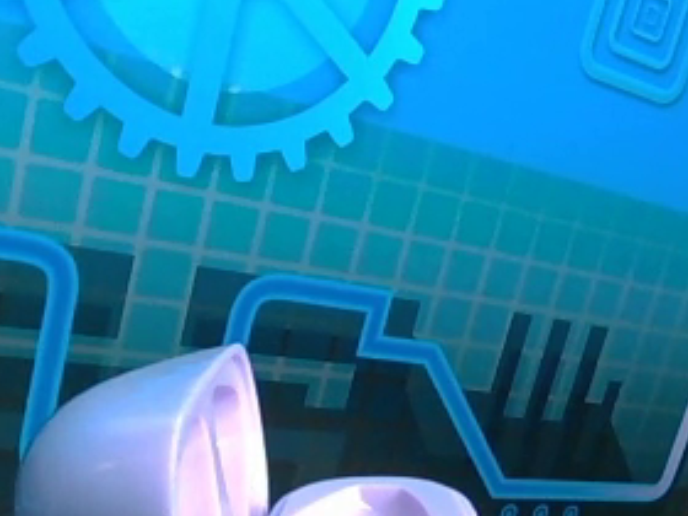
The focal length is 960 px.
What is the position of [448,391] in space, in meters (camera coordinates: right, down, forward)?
(0.080, 0.103, 0.724)

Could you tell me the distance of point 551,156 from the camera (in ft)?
2.362

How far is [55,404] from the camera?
573mm

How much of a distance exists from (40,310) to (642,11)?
1.592 feet

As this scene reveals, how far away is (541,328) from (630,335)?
10.3 cm

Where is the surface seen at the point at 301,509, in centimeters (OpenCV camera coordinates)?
(-0.4, 2.2, 8.2)

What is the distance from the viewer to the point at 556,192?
2.399 feet

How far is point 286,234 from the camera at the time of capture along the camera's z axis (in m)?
0.625

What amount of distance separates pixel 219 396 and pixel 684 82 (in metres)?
0.754

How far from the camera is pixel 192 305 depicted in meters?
0.603

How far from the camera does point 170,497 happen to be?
0.208 ft

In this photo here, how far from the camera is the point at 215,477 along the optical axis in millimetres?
77

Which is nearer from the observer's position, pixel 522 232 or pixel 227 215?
pixel 227 215

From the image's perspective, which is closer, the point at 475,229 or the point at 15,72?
the point at 15,72

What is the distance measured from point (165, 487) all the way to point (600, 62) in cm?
70.7

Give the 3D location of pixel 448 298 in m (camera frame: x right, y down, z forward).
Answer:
(0.077, 0.031, 0.703)

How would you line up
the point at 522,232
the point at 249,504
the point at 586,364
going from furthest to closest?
the point at 586,364 → the point at 522,232 → the point at 249,504

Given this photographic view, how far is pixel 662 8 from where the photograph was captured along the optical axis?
73.9 cm

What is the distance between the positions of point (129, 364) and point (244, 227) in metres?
0.112

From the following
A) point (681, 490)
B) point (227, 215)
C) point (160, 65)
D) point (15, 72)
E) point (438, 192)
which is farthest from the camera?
point (681, 490)

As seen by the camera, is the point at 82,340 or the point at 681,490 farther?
the point at 681,490

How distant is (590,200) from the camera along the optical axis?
749 millimetres

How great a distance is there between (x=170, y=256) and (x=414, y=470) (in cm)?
26.6
